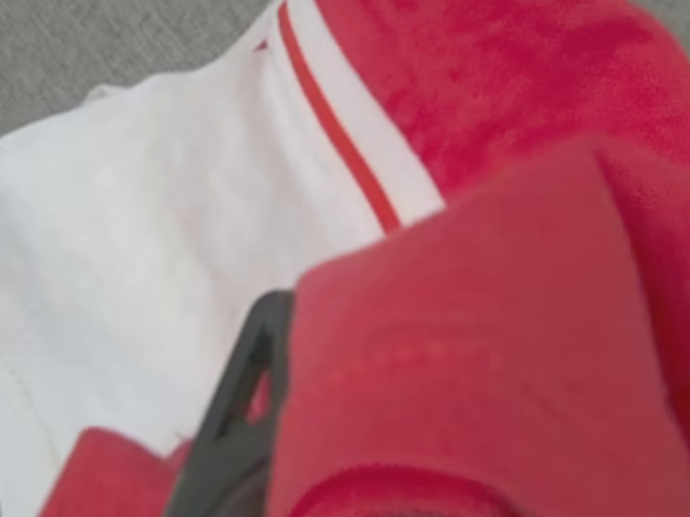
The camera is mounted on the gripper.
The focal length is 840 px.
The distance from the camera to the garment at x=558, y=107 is 6.0 in.
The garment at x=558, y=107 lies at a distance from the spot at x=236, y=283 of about 2.6 in.
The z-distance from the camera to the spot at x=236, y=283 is 6.1 in.
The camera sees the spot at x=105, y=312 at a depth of 6.2 in.
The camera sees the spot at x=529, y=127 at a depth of 6.0 in.
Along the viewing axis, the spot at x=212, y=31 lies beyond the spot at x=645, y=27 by 1.4 in.
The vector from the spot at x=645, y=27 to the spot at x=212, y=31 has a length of 3.6 in.
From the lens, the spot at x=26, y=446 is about 6.6 in away.
